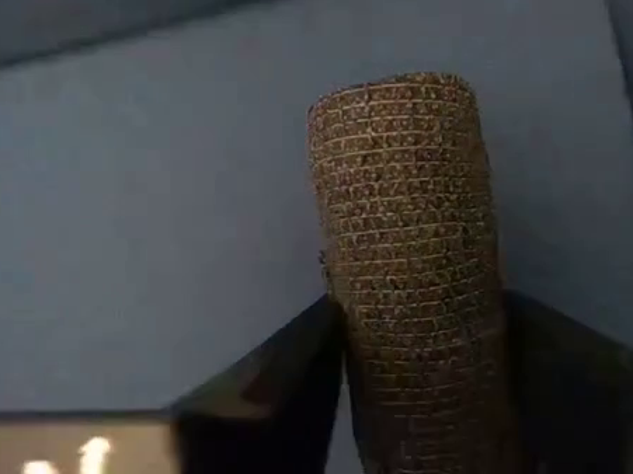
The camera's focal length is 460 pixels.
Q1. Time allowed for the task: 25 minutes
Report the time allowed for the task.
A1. 25 minutes

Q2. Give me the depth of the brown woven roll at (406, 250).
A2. 8.8 centimeters.

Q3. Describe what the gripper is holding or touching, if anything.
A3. It appears to be holding a brown, cylindrical object with a woven texture.

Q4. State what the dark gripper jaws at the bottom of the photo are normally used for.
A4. They are normally used for grasping and holding objects.

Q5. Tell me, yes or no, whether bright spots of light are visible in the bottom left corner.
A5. Yes, there are bright spots of light in the bottom left corner.

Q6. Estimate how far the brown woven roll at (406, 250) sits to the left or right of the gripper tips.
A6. Left: 0.4 centimeters.

